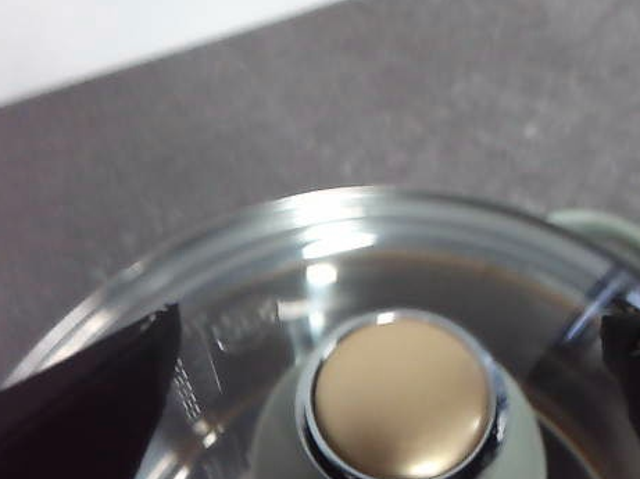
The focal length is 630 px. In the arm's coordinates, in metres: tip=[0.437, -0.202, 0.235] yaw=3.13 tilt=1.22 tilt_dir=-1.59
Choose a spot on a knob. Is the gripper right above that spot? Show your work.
Knob: pixel (406, 410)
Where the gripper would land: (400, 407)
Error right in the picture ≈ 0.001 m
Error up in the picture ≈ -0.001 m
Picture right, in the arm's axes = (cos(yaw), sin(yaw)) = (cos(3.13), sin(3.13)) = (-1.000, 0.012)
Picture up, in the arm's axes = (-sin(yaw), cos(yaw)) = (-0.012, -1.000)
Move = error right × picture right + error up × picture up = 0.001 × (-1.000, 0.012) + (-0.001) × (-0.012, -1.000) = (-0.001, 0.001) m
Goal = tip + move = (0.437, -0.202) + (-0.001, 0.001) = (0.436, -0.201) m
Distance to move = √((-0.001)² + 0.001²) = 0.001 m
Lined up (within 0.02 m)? 0.001 < 0.02, so yes
